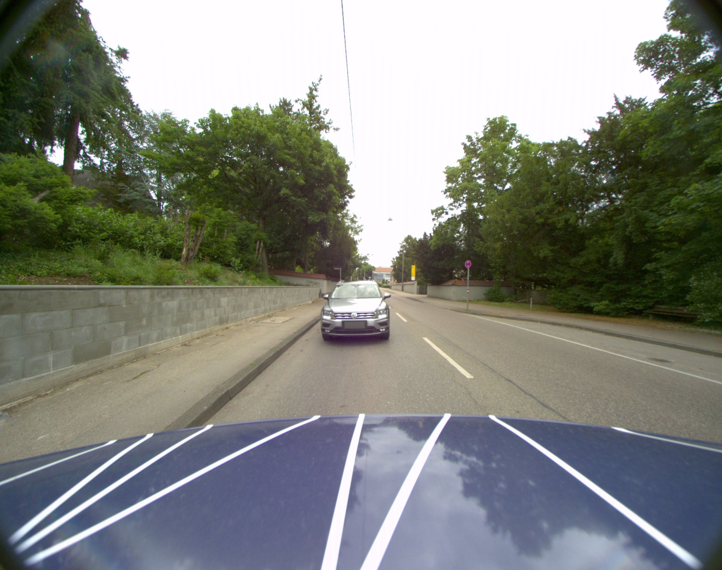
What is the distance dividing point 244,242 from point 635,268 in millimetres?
20272

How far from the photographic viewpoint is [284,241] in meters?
19.2

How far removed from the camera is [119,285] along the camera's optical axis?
5.36 m

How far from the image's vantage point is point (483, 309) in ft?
56.1

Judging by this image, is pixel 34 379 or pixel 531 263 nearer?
pixel 34 379

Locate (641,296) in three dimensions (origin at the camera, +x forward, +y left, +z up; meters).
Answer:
(11.54, -12.71, -0.38)

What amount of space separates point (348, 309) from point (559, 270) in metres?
14.0

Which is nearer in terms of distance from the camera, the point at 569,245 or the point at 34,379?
the point at 34,379

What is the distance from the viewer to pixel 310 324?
9724mm

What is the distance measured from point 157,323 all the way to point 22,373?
193 cm

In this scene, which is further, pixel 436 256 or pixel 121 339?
pixel 436 256

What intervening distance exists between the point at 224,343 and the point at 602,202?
1912 cm

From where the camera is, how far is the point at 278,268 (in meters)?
24.7

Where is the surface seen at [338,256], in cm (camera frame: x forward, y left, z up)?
(2612, 244, 324)

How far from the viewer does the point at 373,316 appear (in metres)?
6.20

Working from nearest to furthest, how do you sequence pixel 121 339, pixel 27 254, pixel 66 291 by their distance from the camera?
pixel 121 339 < pixel 66 291 < pixel 27 254

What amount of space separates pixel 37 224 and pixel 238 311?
443 cm

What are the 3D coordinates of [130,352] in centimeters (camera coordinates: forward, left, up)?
(425, 389, -109)

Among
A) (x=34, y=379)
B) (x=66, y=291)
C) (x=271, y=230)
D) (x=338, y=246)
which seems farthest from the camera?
(x=338, y=246)

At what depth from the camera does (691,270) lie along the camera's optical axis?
10388 mm

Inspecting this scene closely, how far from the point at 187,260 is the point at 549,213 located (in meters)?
18.1

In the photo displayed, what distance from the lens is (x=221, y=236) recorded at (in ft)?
38.2

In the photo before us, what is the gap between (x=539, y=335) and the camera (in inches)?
340
